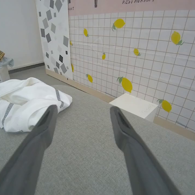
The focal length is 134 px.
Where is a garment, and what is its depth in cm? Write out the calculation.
Pixel: (22, 100)
Edge pixels: (6, 131), (34, 77)
Span in the image = √((34 - 6)² + (131 - 77)²) = 61 px
True span ≈ 14.6 cm
Distance from the camera = focal length · true span / span in the image = 134 · 14.6 / 61 = 32.1 cm
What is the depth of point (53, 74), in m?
1.555
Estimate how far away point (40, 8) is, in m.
1.284
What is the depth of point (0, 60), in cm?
121.8
